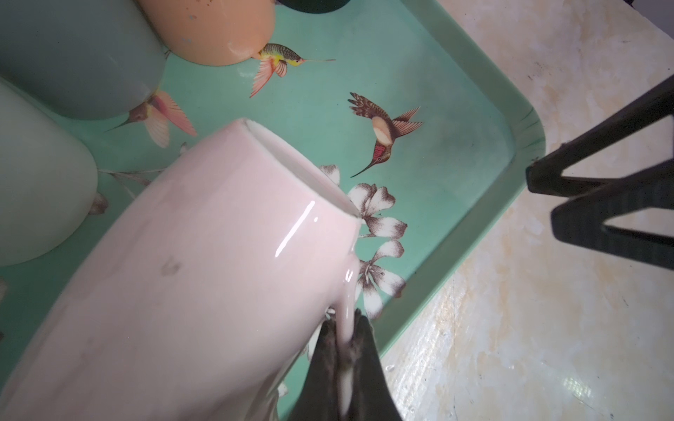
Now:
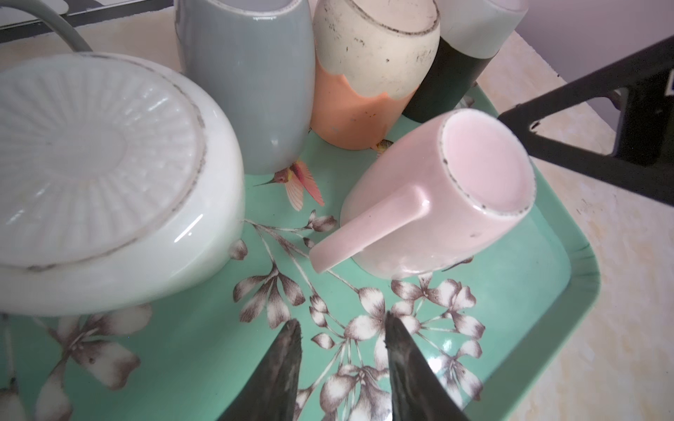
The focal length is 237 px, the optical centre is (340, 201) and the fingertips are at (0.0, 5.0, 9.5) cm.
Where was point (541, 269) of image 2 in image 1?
[478, 150]
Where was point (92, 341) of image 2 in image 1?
out of view
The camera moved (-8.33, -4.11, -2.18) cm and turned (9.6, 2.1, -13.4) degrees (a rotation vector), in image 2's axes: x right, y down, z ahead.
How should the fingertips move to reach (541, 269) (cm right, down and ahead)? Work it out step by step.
Same point in image 1: (478, 150)
Lens distortion: small
With the camera's turn undone = (478, 150) rotated by (-9.6, -2.1, 13.4) degrees = (469, 222)
Disparity in x = 469 − 541 = -72 px
Pixels from centre = 469 − 340 = 129 px
Depth = (focal length × move right − pixels from centre × move ahead) / disparity = (237 × (-8.33) − 129 × (-2.18)) / (-72) = (-1974.21 − (-281.22)) / (-72) = -1692.99 / (-72) = 23.5 cm
Right of the camera ≈ 20.0 cm
Down from the camera ≈ 6.4 cm
Offset = (right, down, depth) − fingertips = (20.0, 6.4, 23.5) − (0.0, 5.0, 9.5) = (20.0, 1.4, 14.0) cm
Is that point where the fingertips would close? no
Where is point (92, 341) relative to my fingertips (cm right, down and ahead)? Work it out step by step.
Same point in image 1: out of view, so can't triangulate
Depth by eye ≈ 12.6 cm
Right of the camera ≈ -13.3 cm
Down from the camera ≈ 7.0 cm
Offset = (right, down, depth) − fingertips = (-13.3, 7.0, 12.6) − (0.0, 5.0, 9.5) = (-13.3, 2.0, 3.1) cm
Is that point where the fingertips would close? no
